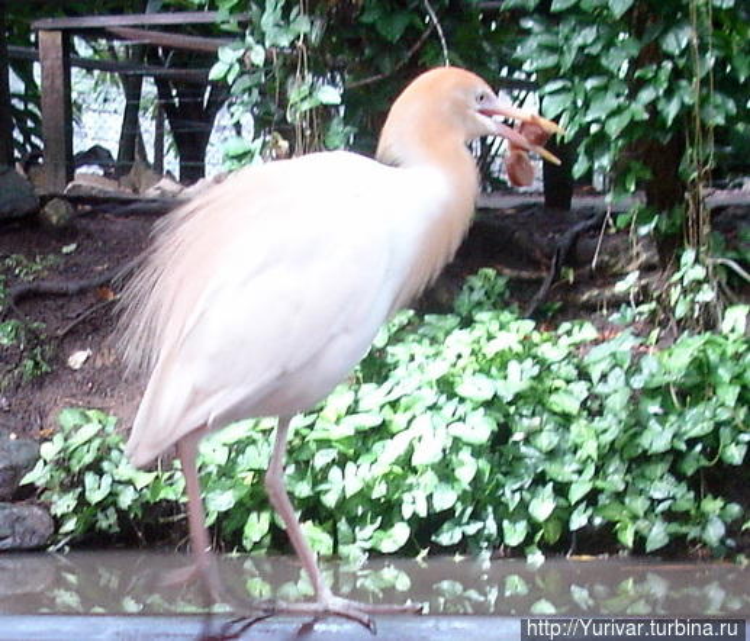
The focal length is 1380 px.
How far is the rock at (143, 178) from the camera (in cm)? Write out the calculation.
Opposite edges: (147, 162), (124, 187)
True size ≈ 16.1 cm
Size in pixels = √((147 - 124)² + (187 - 162)²) = 34 px
Distance from the camera = focal length · true size / size in pixels = 1380 · 16.1 / 34 = 653.5 cm
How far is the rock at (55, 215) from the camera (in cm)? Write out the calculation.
Opposite edges: (39, 213), (74, 213)
True size ≈ 14.4 cm
Size in pixels = 74 - 39 = 35 px
Distance from the camera = focal length · true size / size in pixels = 1380 · 14.4 / 35 = 567.8 cm
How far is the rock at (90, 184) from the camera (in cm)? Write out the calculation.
Opposite edges: (67, 185), (122, 189)
True size ≈ 25.2 cm
Size in pixels = √((122 - 67)² + (189 - 185)²) = 55 px
Distance from the camera = focal length · true size / size in pixels = 1380 · 25.2 / 55 = 632.3 cm
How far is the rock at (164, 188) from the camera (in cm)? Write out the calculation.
Opposite edges: (146, 189), (185, 188)
True size ≈ 17.7 cm
Size in pixels = √((185 - 146)² + (189 - 188)²) = 39 px
Distance from the camera = focal length · true size / size in pixels = 1380 · 17.7 / 39 = 626.3 cm
